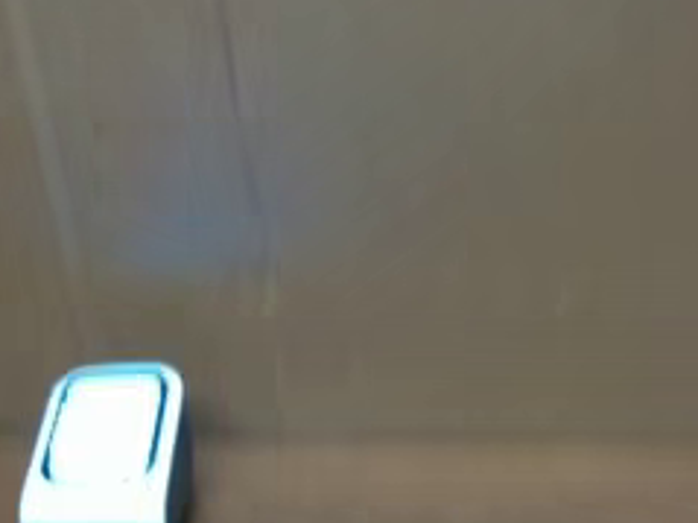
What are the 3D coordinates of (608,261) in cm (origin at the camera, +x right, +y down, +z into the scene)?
(16.0, 0.0, 60.4)

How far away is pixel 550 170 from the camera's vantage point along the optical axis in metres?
0.59

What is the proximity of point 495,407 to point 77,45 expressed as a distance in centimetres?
37.0

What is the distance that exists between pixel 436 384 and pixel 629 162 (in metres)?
0.20

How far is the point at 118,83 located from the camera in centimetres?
60.9

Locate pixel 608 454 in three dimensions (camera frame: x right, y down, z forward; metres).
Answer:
(0.170, 0.127, 0.639)

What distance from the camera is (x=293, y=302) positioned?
65.2 centimetres

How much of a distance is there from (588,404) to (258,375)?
22.7cm

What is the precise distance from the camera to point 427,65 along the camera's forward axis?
574mm

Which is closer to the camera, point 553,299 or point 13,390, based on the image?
point 553,299

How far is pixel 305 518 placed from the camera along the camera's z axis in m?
0.60

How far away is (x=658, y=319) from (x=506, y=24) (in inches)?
8.25

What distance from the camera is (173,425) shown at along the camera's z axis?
0.58 meters

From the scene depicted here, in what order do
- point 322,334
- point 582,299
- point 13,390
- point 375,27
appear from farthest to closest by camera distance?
1. point 13,390
2. point 322,334
3. point 582,299
4. point 375,27

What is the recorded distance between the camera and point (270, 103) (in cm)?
59.8

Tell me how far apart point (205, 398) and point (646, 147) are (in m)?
0.35

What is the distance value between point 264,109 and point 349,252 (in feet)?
0.36

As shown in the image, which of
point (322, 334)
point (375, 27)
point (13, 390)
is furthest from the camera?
point (13, 390)

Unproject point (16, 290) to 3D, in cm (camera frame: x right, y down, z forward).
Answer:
(-24.8, 2.2, 68.6)

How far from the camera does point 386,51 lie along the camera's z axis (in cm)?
57.4

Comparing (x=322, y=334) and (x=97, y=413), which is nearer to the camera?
(x=97, y=413)

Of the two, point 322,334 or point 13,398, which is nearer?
point 322,334

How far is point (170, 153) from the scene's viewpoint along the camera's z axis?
62.3 cm
